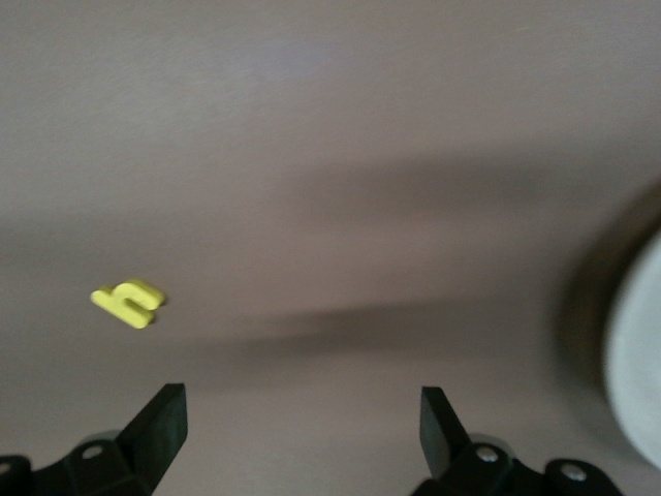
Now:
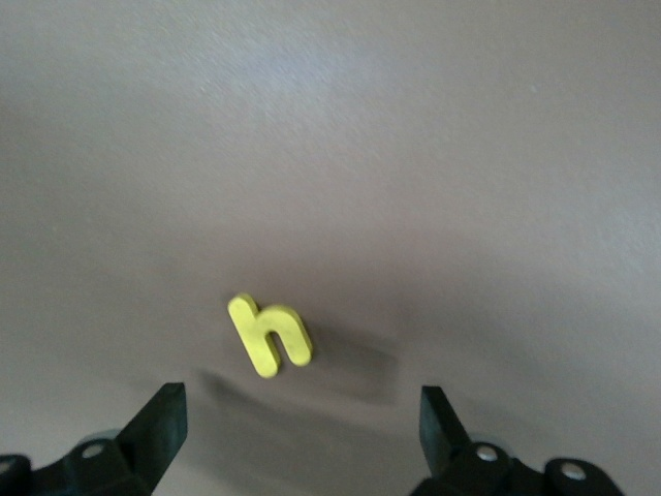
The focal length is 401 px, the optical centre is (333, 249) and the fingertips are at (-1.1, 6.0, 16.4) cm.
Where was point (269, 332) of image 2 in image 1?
[125, 299]
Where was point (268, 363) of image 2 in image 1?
[137, 319]
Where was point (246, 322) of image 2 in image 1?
[108, 302]
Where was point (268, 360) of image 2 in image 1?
[136, 317]
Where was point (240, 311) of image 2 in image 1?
[100, 297]
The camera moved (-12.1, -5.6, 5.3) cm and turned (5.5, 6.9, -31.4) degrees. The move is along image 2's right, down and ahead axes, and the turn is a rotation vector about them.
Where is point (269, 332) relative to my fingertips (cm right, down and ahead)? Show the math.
Match in image 1: (125, 299)
Lens distortion: small
Without the rotation = (125, 299) rotated by (-5.5, -6.9, 31.4) degrees = (55, 203)
Disparity in x = 55 - 269 = -214 px
Pixels from centre = 55 - 333 = -278 px
Depth = (focal length * move right - pixels from centre * move ahead) / disparity = (401 * (-12.1) - (-278) * 5.3) / (-214) = (-4852.1 - (-1473.4)) / (-214) = -3378.7 / (-214) = 15.8 cm
Right of the camera = (x - centre x) * depth / focal length = (269 - 333) * 15.8 / 401 = -2.5 cm
Down from the camera = (y - centre y) * depth / focal length = (332 - 249) * 15.8 / 401 = 3.3 cm
From the fingertips = (right, down, depth) - fingertips = (-2.5, 3.3, 15.8) - (-1.1, 6.0, 16.4) = (-1.4, -2.7, -0.6) cm
Between the fingers? no
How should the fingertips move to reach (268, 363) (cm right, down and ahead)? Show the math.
Match in image 1: (137, 319)
Lens distortion: small
Without the rotation = (137, 319) rotated by (-5.5, -6.9, 31.4) degrees = (54, 228)
Disparity in x = 54 - 268 = -214 px
Pixels from centre = 54 - 333 = -279 px
Depth = (focal length * move right - pixels from centre * move ahead) / disparity = (401 * (-12.1) - (-279) * 5.3) / (-214) = (-4852.1 - (-1478.7)) / (-214) = -3373.4 / (-214) = 15.8 cm
Right of the camera = (x - centre x) * depth / focal length = (268 - 333) * 15.8 / 401 = -2.6 cm
Down from the camera = (y - centre y) * depth / focal length = (363 - 249) * 15.8 / 401 = 4.5 cm
From the fingertips = (right, down, depth) - fingertips = (-2.6, 4.5, 15.8) - (-1.1, 6.0, 16.4) = (-1.5, -1.5, -0.6) cm
Between the fingers? maybe
